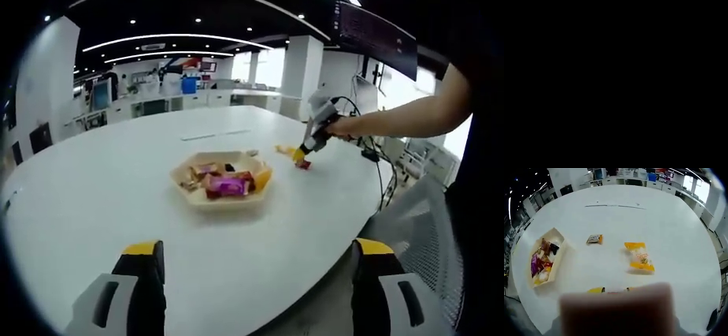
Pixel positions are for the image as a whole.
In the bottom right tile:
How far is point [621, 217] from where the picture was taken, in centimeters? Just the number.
24.6
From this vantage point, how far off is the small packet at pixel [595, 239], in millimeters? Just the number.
187
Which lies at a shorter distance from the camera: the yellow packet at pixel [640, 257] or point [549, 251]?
yellow packet at pixel [640, 257]
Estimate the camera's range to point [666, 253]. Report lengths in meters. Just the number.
0.162
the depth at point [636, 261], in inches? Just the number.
5.6
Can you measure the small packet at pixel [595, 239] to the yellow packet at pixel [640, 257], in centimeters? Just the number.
11.4
